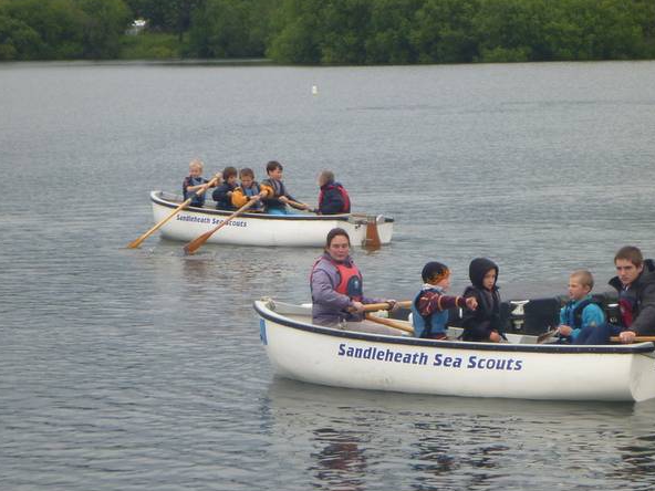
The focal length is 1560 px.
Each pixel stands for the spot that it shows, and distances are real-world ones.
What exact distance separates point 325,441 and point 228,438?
128cm

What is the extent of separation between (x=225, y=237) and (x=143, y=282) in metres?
5.63

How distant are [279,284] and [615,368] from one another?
533 inches

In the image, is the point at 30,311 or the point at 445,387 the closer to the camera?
the point at 445,387

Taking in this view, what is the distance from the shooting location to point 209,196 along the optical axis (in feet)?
153

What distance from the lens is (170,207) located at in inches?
1588

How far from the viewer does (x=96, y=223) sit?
150 ft

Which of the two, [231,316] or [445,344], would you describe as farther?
[231,316]

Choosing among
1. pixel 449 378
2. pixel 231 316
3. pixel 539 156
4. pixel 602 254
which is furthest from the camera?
pixel 539 156

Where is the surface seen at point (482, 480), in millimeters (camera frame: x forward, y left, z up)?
(18194, -1815, -2745)

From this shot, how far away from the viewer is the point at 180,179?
60.6m

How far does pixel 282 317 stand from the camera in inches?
902

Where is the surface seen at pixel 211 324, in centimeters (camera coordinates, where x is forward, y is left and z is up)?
(2882, 214, -146)

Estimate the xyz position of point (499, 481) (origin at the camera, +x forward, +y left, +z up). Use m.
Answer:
(18.14, -2.00, -2.75)

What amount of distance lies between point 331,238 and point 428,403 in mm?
2830

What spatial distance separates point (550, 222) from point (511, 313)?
1772 cm

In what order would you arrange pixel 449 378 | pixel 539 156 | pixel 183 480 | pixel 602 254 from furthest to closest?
pixel 539 156, pixel 602 254, pixel 449 378, pixel 183 480

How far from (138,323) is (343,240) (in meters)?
7.55

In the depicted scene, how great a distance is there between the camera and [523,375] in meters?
21.2

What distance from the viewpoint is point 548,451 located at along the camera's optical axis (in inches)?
762

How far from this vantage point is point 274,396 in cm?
2272

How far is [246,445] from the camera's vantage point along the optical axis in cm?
2001

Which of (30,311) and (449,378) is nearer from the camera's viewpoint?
(449,378)
